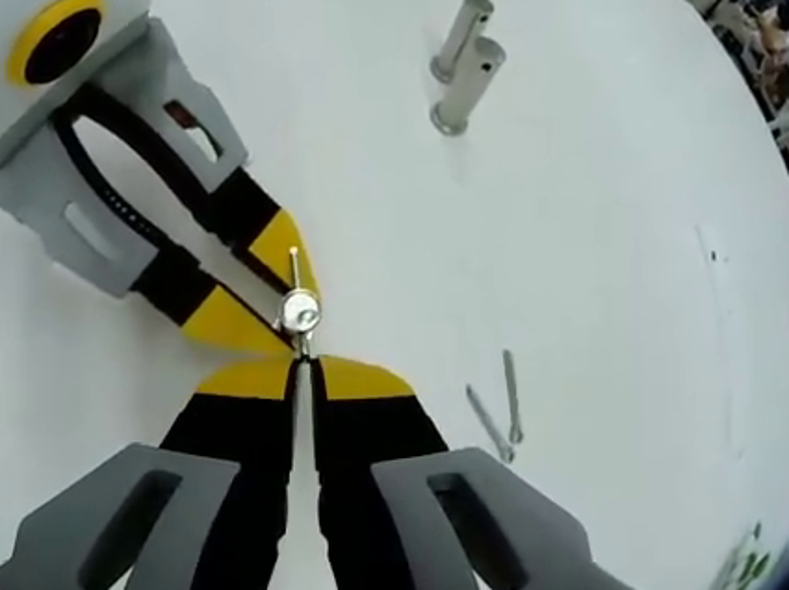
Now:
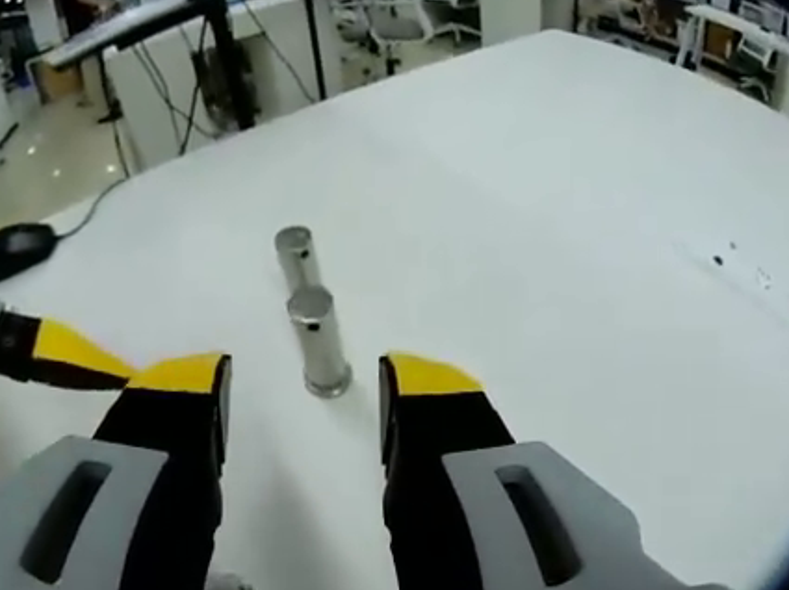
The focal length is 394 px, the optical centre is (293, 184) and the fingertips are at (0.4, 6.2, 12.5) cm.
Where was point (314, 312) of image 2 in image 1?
[492, 56]
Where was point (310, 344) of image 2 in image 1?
[468, 82]
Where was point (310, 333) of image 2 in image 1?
[480, 71]
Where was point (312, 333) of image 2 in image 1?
[482, 71]
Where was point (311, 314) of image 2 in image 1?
[490, 56]
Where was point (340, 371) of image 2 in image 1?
[462, 121]
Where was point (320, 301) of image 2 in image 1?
[497, 52]
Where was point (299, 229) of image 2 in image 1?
out of view
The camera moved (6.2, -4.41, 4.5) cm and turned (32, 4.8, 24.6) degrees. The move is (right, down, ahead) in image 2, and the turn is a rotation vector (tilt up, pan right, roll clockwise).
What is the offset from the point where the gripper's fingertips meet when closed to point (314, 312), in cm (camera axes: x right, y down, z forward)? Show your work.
Same point in image 1: (492, 56)
Lens distortion: too large to triangulate
Depth ≈ 15.3 cm
Right of the camera ≈ 0.8 cm
Down from the camera ≈ 5.2 cm
From the fingertips = (right, down, depth) - fingertips = (0.8, 5.2, 15.3) - (0.4, 6.2, 12.5) = (0.4, -1.0, 2.8) cm
If I closed now, would that point be between the fingertips? no
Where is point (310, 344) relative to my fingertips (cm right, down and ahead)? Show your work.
Same point in image 1: (468, 82)
Lens distortion: too large to triangulate
Depth ≈ 15.9 cm
Right of the camera ≈ 0.7 cm
Down from the camera ≈ 6.8 cm
From the fingertips = (right, down, depth) - fingertips = (0.7, 6.8, 15.9) - (0.4, 6.2, 12.5) = (0.3, 0.6, 3.4) cm
If I closed now, would that point be between the fingertips? no
